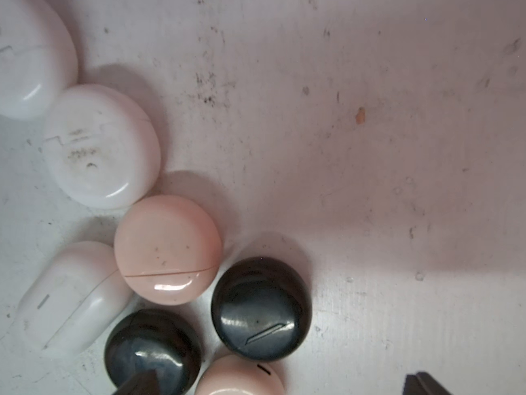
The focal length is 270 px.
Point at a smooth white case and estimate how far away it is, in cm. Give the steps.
Position in the image: (79, 294)
Endpoints: (31, 345), (113, 256)
Size in the image = √((113 − 31)² + (345 − 256)²) = 121 px
Real size ≈ 6.0 cm
Distance = focal length × real size / size in the image = 270 × 6.0 / 121 = 13.4 cm
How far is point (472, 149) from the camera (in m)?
0.121
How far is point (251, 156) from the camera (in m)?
0.129
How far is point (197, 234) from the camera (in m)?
0.122
